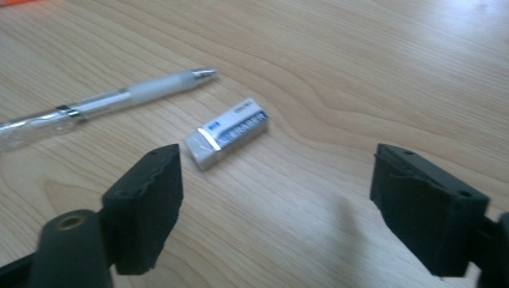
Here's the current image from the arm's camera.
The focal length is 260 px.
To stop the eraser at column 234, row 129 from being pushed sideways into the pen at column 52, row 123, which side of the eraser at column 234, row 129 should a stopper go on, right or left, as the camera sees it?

Left.

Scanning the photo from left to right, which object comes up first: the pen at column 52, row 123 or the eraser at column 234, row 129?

The pen.

